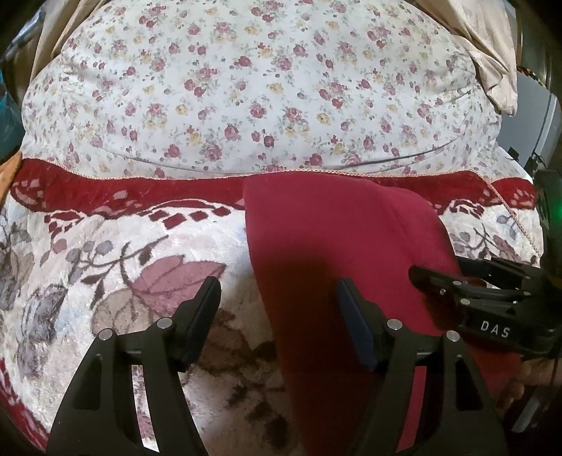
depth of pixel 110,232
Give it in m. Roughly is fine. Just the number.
0.22
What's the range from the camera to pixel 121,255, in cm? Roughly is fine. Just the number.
19
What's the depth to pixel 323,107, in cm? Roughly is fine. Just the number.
35
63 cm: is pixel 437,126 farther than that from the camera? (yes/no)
No
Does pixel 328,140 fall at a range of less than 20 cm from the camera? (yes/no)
No
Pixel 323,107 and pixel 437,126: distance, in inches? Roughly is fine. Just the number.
13
